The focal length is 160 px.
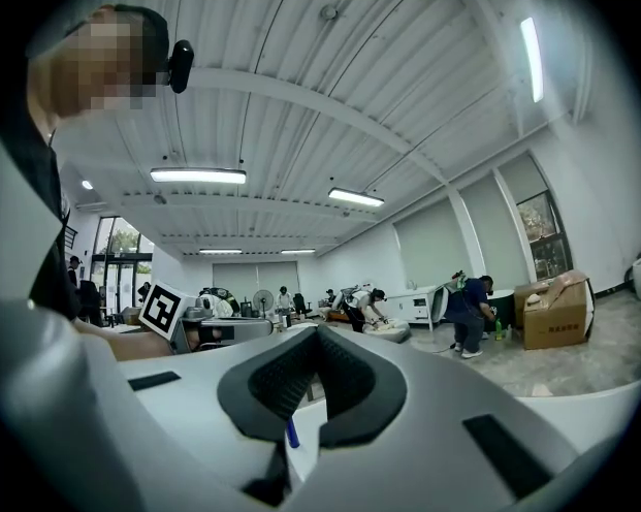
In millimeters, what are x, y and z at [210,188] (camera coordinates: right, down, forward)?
(-1739, -1057, 2047)

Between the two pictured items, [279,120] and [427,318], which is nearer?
[279,120]

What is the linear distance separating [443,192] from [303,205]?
286.4 centimetres

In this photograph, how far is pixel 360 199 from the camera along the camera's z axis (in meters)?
2.49

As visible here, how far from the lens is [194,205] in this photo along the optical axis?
2.06m

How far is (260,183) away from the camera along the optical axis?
2.22 meters

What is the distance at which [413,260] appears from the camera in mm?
3330

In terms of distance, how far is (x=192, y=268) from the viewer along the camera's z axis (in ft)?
12.79

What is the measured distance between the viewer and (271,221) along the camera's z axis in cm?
354.2

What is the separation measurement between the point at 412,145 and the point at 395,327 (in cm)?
299.0

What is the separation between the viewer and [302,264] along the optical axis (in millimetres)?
5085

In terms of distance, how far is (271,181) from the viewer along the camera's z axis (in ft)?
7.32

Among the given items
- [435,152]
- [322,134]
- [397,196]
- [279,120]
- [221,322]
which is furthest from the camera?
[397,196]

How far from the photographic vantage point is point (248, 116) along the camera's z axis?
1.17m

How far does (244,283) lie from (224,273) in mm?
670

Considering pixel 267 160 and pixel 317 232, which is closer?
pixel 267 160

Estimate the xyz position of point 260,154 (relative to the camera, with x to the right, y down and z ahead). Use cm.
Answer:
(-75.8, -128.4, 169.8)

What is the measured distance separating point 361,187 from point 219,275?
4.45 metres

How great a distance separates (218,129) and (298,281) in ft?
14.57

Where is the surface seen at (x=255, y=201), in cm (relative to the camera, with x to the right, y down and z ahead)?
(-113.7, -94.5, 253.5)

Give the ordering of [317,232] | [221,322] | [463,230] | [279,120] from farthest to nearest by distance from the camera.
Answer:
[317,232]
[463,230]
[279,120]
[221,322]

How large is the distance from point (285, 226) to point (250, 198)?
146.2 cm

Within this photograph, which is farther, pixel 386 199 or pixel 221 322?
pixel 386 199
